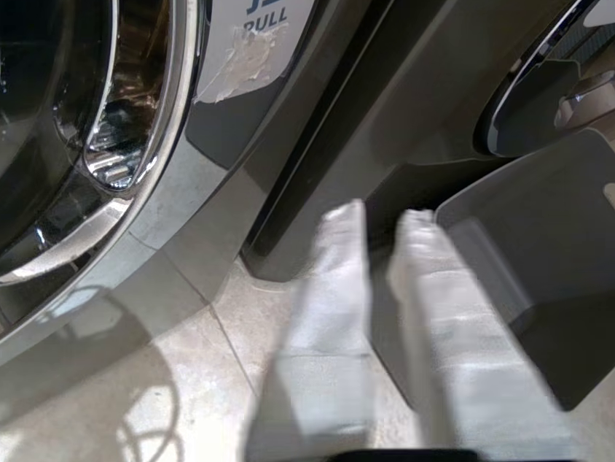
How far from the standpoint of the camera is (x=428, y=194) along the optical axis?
1.837 feet

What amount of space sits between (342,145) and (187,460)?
1.503 feet

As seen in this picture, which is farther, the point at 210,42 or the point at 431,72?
the point at 431,72

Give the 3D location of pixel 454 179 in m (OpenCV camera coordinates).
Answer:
(0.170, -0.060, 0.545)

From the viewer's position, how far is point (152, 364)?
2.100 ft

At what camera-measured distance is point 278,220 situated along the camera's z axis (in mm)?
550

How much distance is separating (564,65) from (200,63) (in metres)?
0.280

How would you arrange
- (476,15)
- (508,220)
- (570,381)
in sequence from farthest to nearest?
(508,220) > (570,381) > (476,15)

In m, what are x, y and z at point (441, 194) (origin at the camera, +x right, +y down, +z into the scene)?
(0.169, -0.046, 0.595)

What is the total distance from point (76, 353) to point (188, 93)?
1.204ft

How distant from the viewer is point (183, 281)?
0.447 meters

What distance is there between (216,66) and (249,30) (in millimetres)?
17

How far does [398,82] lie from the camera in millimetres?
318

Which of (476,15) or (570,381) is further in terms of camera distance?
(570,381)

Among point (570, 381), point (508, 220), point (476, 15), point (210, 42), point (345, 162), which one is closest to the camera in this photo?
point (210, 42)

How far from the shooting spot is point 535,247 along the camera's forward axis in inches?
31.65

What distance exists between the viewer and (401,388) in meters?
0.722

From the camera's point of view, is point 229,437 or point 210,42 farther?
point 229,437

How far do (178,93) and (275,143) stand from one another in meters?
0.111

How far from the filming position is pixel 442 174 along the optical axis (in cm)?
50.3

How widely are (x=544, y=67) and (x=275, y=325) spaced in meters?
0.511

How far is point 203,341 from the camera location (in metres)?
0.675

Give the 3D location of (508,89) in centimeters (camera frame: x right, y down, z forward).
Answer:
(14.5, -10.2, 33.8)
